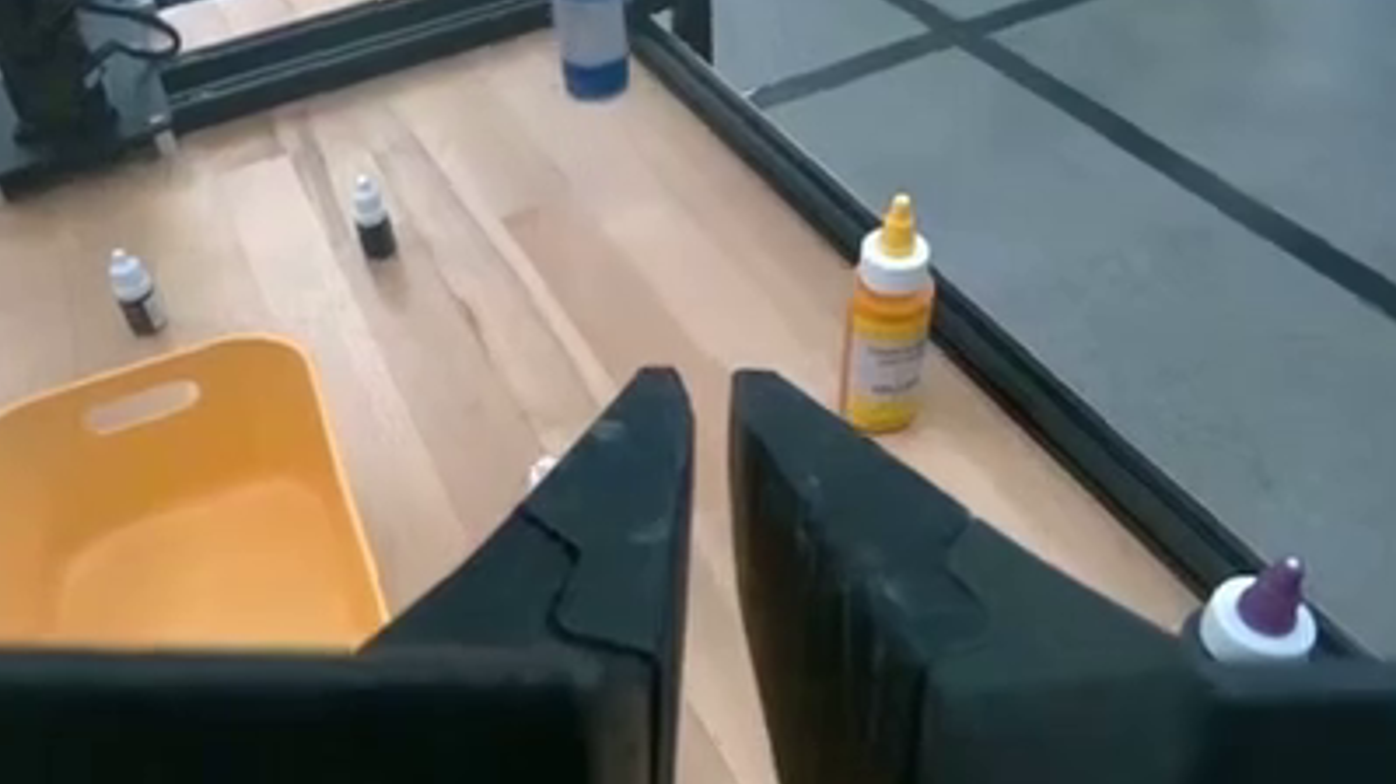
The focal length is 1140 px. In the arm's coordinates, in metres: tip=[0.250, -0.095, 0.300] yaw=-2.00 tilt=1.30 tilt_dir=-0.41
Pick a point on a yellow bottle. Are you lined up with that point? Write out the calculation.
Yellow bottle: pixel (893, 292)
Spot straight below the gripper: below the picture
Error right in the picture ≈ 0.094 m
Error up in the picture ≈ 0.289 m
Picture right, in the arm's axes = (cos(yaw), sin(yaw)) = (cos(-2.00), sin(-2.00)) = (-0.416, -0.909)
Picture up, in the arm's axes = (-sin(yaw), cos(yaw)) = (0.909, -0.416)
Move = error right × picture right + error up × picture up = 0.094 × (-0.416, -0.909) + 0.289 × (0.909, -0.416) = (0.224, -0.206) m
Target = tip + move = (0.250, -0.095) + (0.224, -0.206) = (0.474, -0.301) m
Length of the move = √(0.224² + (-0.206)²) = 0.304 m
Lined up (within 0.02 m)? 0.304 ≥ 0.02, so no
